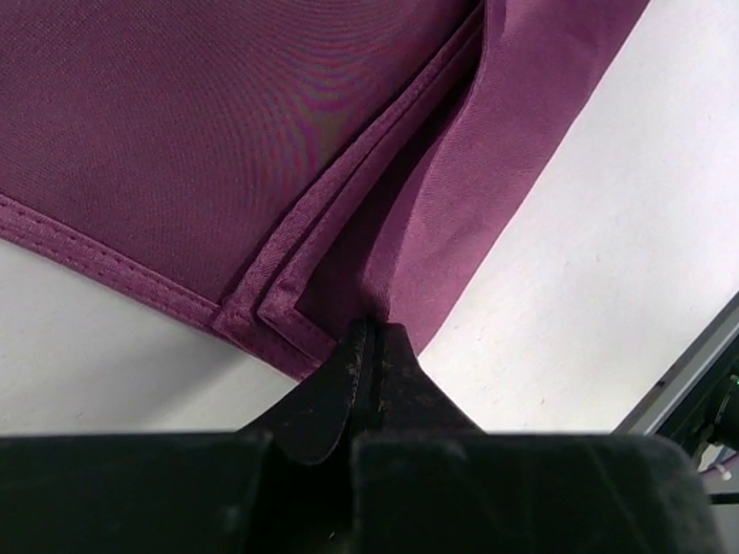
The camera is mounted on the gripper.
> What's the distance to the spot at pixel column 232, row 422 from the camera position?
roughly 6 inches
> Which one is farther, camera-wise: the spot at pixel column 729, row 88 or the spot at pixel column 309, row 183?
the spot at pixel column 729, row 88
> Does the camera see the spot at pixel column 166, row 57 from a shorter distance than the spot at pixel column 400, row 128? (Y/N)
Y
